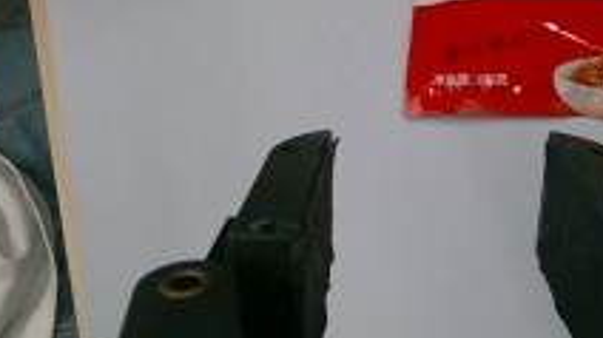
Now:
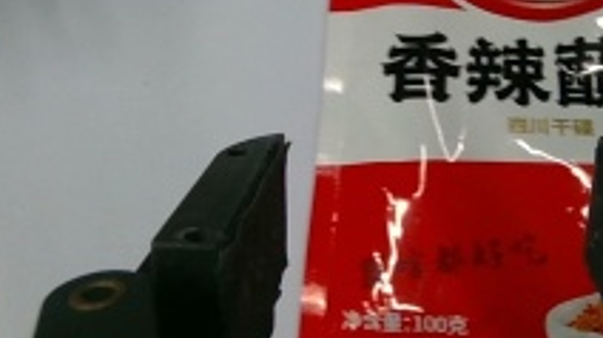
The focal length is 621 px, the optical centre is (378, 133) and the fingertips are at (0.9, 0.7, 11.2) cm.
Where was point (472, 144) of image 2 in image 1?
out of view
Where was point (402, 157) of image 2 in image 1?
out of view
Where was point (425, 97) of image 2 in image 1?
out of view
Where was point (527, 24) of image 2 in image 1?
out of view
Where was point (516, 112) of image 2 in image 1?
out of view
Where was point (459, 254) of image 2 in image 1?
[503, 40]
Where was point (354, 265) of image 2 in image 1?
[440, 50]
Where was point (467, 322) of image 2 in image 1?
[508, 76]
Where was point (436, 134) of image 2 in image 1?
out of view
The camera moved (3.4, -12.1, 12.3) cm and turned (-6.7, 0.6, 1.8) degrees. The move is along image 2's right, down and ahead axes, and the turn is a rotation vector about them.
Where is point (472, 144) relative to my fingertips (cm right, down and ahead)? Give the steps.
Match in image 1: out of view, so can't triangulate
Depth ≈ 19.5 cm
Right of the camera = (x - centre x) · depth / focal length = (472 - 378) · 19.5 / 621 = 3.0 cm
Down from the camera = (y - centre y) · depth / focal length = (144 - 133) · 19.5 / 621 = 0.3 cm
From the fingertips = (right, down, depth) - fingertips = (3.0, 0.3, 19.5) - (0.9, 0.7, 11.2) = (2.1, -0.4, 8.3) cm
Between the fingers? no
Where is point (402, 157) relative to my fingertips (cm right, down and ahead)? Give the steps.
Match in image 1: out of view, so can't triangulate
Depth ≈ 19.8 cm
Right of the camera = (x - centre x) · depth / focal length = (402 - 378) · 19.8 / 621 = 0.8 cm
Down from the camera = (y - centre y) · depth / focal length = (157 - 133) · 19.8 / 621 = 0.8 cm
From the fingertips = (right, down, depth) - fingertips = (0.8, 0.8, 19.8) - (0.9, 0.7, 11.2) = (-0.1, 0.1, 8.6) cm
Between the fingers? no
